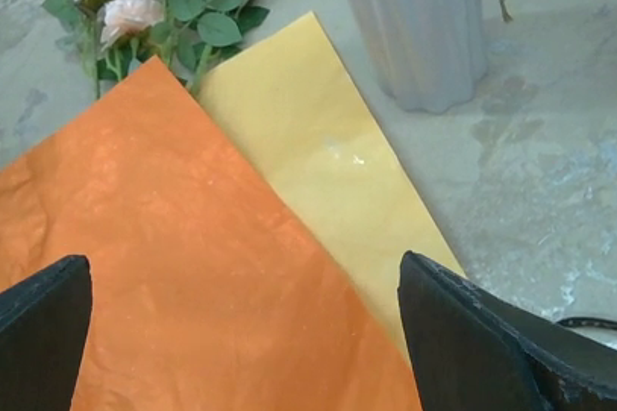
Robot self-check: advance 7.2 in in gripper direction; still short of the orange paper seen at [244, 396]? (Y/N) Answer: N
